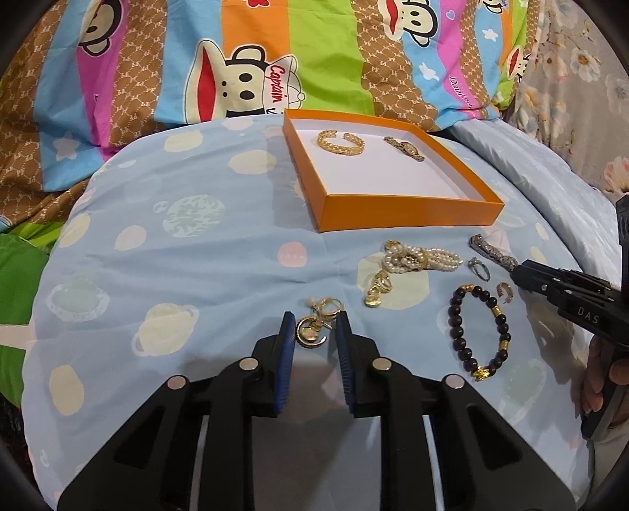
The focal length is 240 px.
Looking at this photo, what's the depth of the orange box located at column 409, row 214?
17.6 cm.

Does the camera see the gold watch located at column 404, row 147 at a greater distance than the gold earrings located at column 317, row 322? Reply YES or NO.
YES.

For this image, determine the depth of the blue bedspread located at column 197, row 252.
14.9 cm.

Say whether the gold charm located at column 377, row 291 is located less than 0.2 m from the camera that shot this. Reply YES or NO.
YES.

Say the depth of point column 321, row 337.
12.4 cm.

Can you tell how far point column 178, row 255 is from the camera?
14.4 cm.

